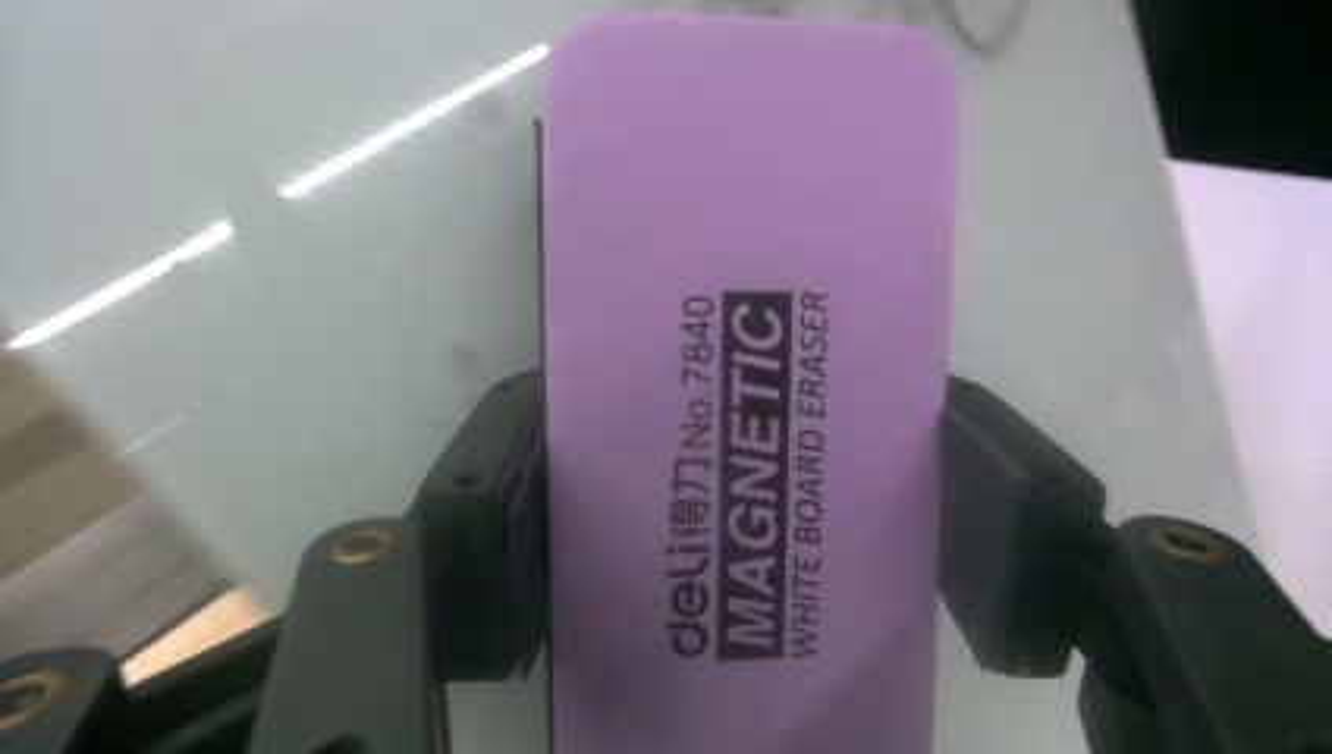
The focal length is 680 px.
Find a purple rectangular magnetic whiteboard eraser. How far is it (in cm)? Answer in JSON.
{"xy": [752, 139], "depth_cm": 8.1}
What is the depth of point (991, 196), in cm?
15.1
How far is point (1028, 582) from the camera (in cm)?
7.2
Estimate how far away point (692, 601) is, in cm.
8.4
